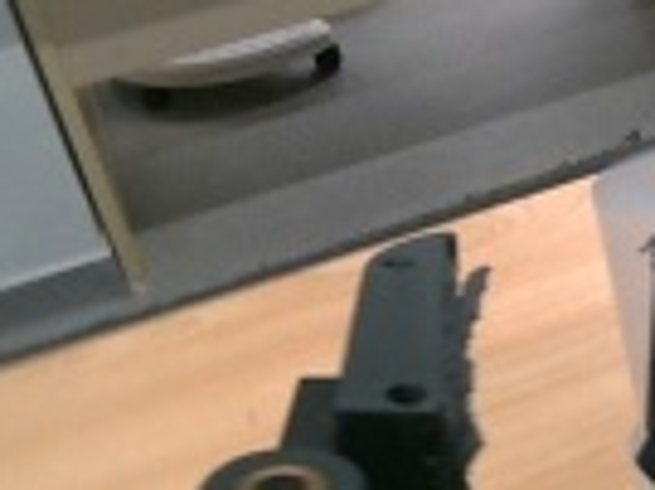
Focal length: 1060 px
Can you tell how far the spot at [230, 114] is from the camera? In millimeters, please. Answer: I'd estimate 2013 mm.
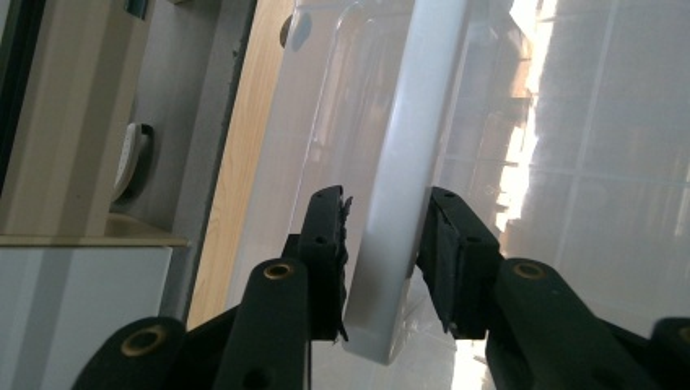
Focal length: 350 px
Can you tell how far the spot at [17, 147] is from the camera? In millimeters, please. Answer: I'd estimate 1017 mm.
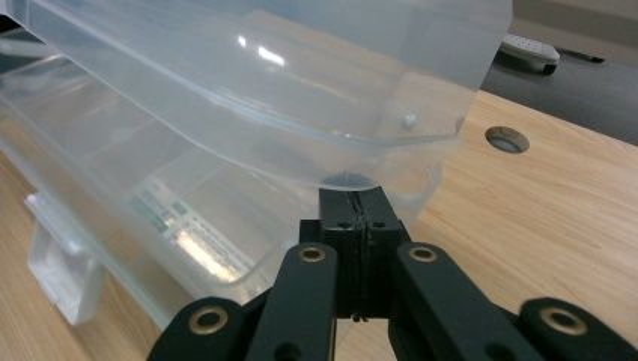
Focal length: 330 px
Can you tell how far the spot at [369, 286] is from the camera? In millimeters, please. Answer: I'd estimate 83 mm.
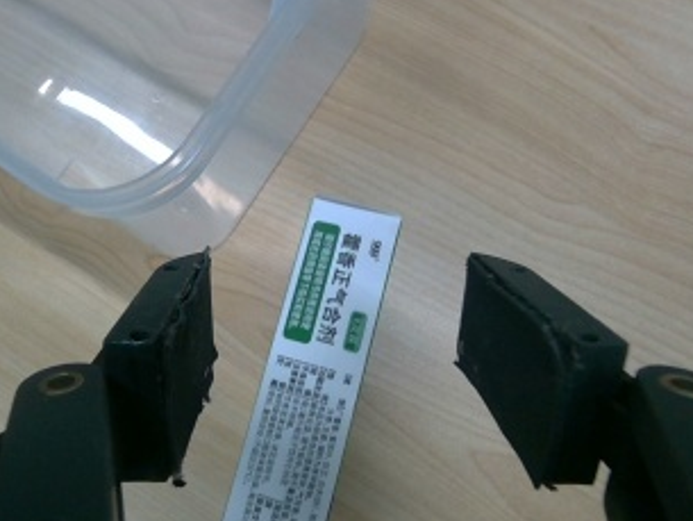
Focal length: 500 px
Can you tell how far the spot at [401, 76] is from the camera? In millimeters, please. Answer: I'd estimate 264 mm.
